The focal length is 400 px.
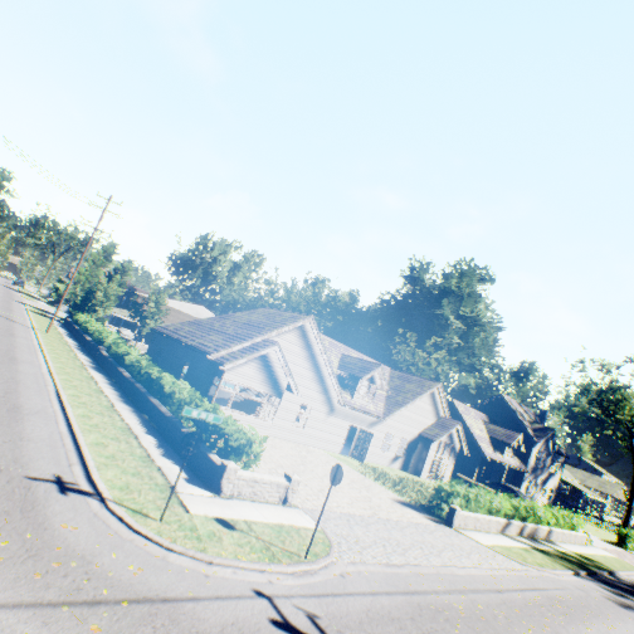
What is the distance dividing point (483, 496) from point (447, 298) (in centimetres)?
5605

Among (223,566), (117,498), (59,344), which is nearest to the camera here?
(223,566)

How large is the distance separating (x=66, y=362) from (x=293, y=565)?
18.6m

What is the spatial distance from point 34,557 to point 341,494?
1317 centimetres

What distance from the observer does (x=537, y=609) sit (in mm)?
12763

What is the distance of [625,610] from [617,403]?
49085 mm

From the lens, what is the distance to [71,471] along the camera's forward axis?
935 centimetres

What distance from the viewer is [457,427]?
34.0 m

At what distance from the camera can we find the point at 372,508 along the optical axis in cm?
1704

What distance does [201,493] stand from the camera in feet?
35.8

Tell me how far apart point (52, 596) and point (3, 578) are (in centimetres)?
72

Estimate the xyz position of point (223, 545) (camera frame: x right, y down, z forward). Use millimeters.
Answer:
(-2034, 4969, 8524)

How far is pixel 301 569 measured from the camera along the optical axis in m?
9.00

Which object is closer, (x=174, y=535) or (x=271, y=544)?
(x=174, y=535)

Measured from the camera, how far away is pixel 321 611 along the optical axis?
774 centimetres

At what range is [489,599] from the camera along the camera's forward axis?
12.0 meters

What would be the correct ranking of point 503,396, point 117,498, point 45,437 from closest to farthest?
point 117,498 < point 45,437 < point 503,396

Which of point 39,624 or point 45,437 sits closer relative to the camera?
point 39,624

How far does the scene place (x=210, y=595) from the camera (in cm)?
678

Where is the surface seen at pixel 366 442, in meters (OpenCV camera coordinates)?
(3.50, 9.03, 28.70)

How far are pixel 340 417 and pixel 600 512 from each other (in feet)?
236

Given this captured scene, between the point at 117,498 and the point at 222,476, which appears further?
the point at 222,476

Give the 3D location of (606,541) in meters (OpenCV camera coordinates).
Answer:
(28.22, 22.08, 40.17)
